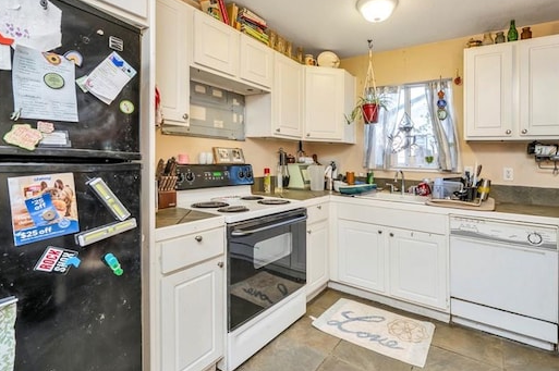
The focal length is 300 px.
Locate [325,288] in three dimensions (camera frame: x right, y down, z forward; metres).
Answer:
(0.45, 0.98, 2.86)

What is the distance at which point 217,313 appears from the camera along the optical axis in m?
1.74

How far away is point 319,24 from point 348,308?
8.02 ft

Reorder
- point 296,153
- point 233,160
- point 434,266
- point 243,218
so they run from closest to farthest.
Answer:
1. point 243,218
2. point 434,266
3. point 233,160
4. point 296,153

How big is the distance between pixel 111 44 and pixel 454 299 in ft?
8.57

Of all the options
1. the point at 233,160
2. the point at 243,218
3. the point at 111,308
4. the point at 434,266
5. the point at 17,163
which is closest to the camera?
the point at 17,163

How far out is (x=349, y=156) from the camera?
3.32m

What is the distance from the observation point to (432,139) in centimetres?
280

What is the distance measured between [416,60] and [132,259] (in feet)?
9.69

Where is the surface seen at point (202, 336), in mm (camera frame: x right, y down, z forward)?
(-400, 801, 1674)

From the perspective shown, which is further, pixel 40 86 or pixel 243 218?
pixel 243 218

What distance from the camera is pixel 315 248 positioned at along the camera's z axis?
2564mm

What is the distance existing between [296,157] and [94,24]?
250 centimetres

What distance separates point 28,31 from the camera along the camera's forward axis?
937mm

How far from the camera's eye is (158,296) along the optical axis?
4.82 feet

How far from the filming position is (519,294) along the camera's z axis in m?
1.92

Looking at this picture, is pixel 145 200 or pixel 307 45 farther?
pixel 307 45

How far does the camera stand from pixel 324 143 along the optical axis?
3432 millimetres

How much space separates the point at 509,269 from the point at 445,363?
0.78 metres

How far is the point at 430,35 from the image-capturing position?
8.37 feet

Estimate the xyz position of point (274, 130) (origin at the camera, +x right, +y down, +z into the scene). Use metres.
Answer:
(-0.04, -0.51, 2.67)

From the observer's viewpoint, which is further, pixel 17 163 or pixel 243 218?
pixel 243 218

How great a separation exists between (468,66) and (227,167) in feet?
7.12
